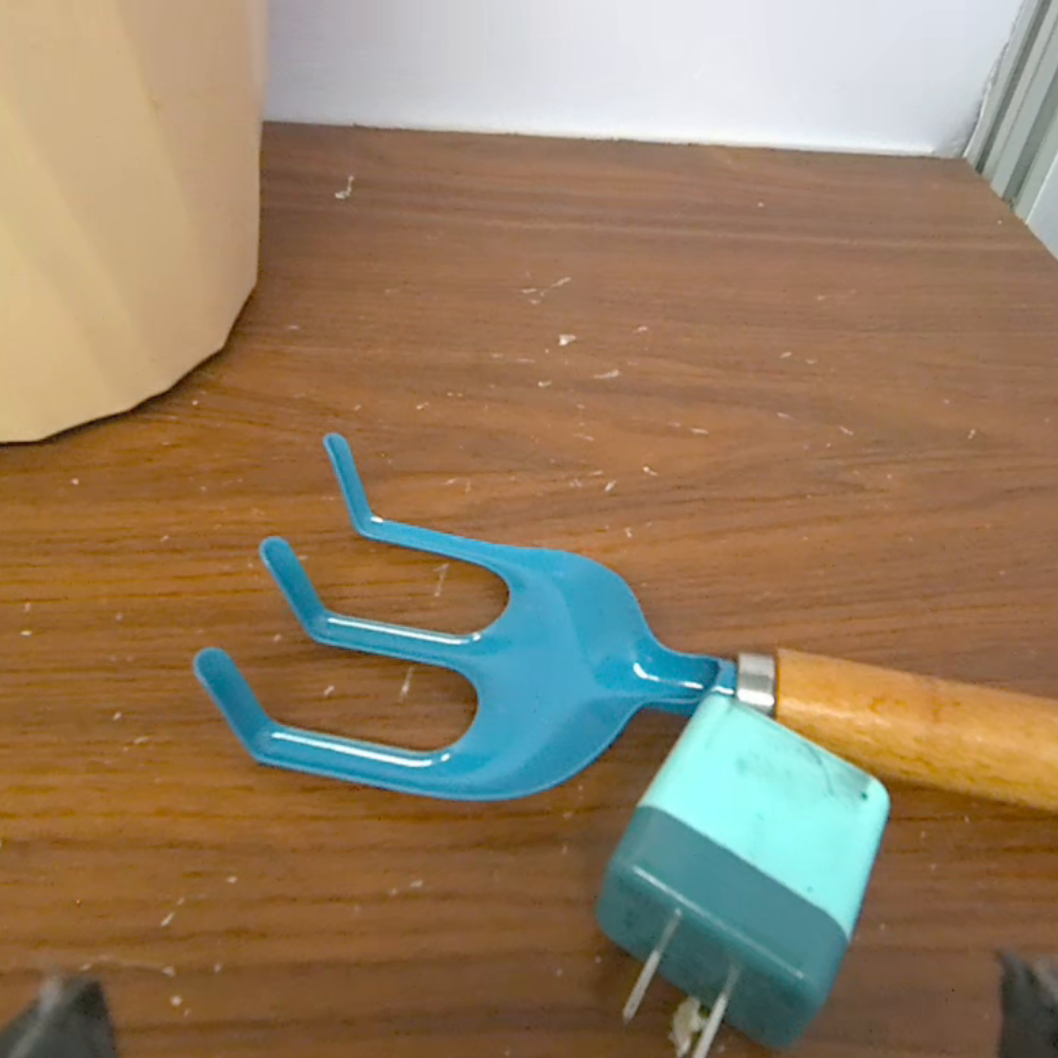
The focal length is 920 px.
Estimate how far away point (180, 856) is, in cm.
18.2
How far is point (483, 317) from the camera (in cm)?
32.7
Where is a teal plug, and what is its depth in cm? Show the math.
Location: (736, 876)
Endpoints: (687, 992), (811, 744)
Span in the image = √((811 - 687)² + (992 - 744)²) = 277 px
Real span ≈ 4.8 cm
Depth = focal length × real span / span in the image = 920 × 4.8 / 277 = 15.9 cm
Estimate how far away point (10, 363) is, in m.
0.24
